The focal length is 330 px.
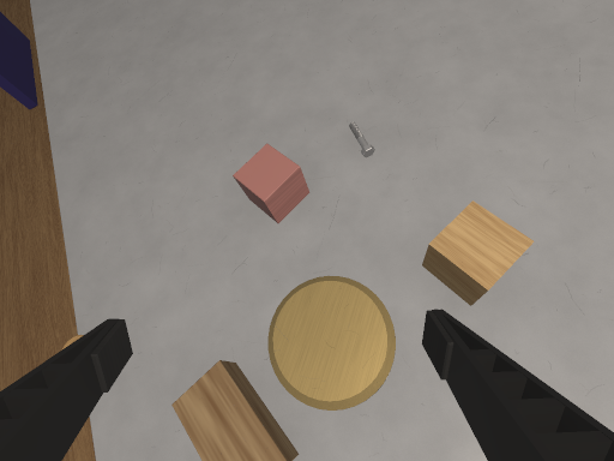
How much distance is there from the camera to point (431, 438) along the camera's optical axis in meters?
0.240

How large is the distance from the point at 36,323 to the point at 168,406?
155.8 cm

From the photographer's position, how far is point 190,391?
0.837 feet

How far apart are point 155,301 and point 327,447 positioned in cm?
20.9

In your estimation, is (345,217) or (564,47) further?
(564,47)

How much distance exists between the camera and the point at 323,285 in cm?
17.8

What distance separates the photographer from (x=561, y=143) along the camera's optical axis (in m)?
0.315

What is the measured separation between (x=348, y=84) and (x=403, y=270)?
243 mm

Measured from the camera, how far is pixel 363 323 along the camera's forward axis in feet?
0.542

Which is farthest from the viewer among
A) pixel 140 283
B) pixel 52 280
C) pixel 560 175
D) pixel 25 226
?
pixel 25 226

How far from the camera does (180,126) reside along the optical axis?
0.434m

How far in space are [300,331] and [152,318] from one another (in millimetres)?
218

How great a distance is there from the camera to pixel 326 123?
1.264 feet

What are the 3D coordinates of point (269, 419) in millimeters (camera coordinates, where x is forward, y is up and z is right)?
(254, -145, -29)

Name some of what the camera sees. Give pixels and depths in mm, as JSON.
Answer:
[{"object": "bolt", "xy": [361, 141], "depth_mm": 352}, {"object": "can", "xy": [331, 342], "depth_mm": 165}, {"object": "block", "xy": [230, 419], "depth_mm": 241}]

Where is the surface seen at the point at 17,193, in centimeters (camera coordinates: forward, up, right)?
(179.5, 19.9, -157.6)

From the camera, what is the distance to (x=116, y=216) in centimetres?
39.1

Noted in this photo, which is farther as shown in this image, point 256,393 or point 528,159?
point 528,159
